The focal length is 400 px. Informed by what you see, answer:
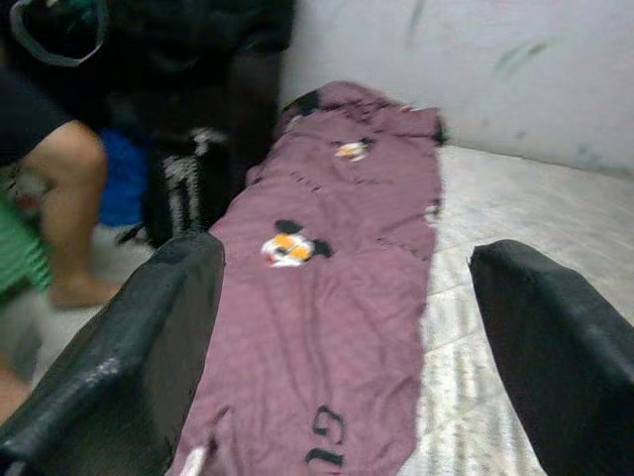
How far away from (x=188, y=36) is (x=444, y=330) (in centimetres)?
84.5

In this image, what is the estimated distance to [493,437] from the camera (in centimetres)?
48.8

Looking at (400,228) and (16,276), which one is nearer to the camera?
(400,228)

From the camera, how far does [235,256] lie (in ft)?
2.308

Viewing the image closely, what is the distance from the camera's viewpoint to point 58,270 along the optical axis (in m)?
1.010

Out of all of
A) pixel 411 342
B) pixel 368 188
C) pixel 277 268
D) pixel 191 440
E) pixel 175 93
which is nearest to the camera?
pixel 191 440

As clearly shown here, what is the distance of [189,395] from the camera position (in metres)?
0.080

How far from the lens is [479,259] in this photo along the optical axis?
0.326ft

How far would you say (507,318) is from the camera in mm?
84

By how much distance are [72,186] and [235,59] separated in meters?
0.490

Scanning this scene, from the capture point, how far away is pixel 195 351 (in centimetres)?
8.1

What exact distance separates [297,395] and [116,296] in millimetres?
456

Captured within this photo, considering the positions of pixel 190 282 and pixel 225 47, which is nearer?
pixel 190 282

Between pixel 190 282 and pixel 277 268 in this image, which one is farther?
pixel 277 268

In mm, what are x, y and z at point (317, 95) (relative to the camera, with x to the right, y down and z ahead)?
(3, -436, 1294)

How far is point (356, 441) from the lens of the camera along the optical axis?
0.438 m

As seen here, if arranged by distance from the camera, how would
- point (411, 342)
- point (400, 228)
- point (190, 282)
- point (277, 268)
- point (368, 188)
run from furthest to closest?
point (368, 188)
point (400, 228)
point (277, 268)
point (411, 342)
point (190, 282)

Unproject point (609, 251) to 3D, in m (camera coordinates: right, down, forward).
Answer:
(0.631, 0.042, 0.866)

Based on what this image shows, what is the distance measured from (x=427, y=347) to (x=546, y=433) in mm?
554

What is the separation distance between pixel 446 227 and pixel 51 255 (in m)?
0.944

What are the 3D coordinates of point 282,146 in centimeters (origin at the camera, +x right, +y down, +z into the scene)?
(-9.2, -23.5, 110.7)

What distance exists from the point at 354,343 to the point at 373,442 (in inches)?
5.60

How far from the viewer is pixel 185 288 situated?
0.072 metres
